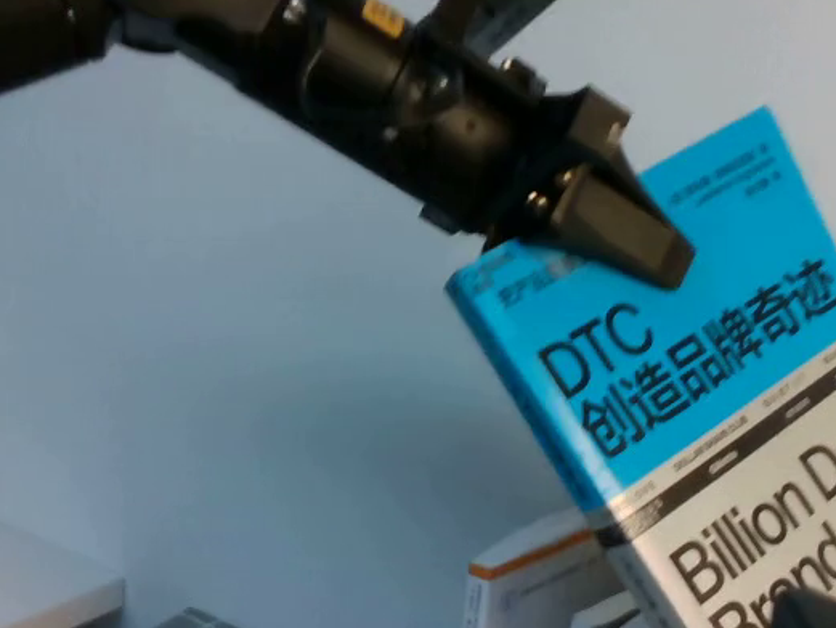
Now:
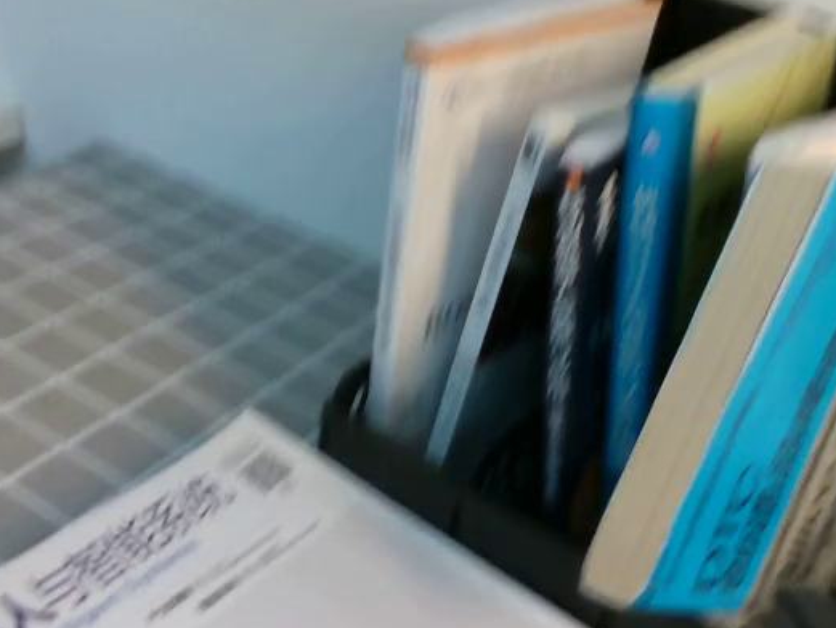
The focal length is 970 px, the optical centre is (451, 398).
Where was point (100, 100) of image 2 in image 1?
[192, 578]
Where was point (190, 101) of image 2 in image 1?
[272, 579]
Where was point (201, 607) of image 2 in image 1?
out of view
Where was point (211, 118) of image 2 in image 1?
[289, 592]
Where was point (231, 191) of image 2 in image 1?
out of view
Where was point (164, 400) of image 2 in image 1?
out of view
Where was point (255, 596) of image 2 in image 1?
out of view
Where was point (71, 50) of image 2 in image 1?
[172, 538]
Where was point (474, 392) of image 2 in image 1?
out of view
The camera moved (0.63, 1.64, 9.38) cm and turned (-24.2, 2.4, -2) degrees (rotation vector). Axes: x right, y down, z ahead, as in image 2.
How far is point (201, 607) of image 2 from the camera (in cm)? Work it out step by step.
In image 1: out of view, so can't triangulate
Depth by eye ≈ 41.9 cm
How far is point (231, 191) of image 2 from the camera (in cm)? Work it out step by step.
In image 1: out of view, so can't triangulate
Depth by eye ≈ 80.5 cm
